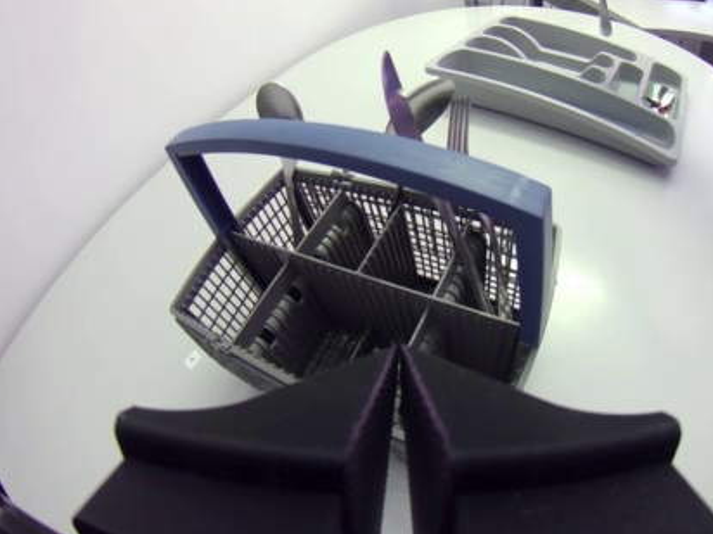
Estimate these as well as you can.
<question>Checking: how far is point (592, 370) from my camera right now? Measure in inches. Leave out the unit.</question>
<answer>10</answer>
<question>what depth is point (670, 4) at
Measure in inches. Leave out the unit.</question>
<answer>28</answer>
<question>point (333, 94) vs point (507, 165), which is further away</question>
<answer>point (333, 94)</answer>
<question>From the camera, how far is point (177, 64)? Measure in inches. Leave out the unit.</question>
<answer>23</answer>
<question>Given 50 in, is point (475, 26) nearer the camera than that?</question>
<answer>yes</answer>
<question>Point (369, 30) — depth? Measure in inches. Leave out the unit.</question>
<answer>31</answer>
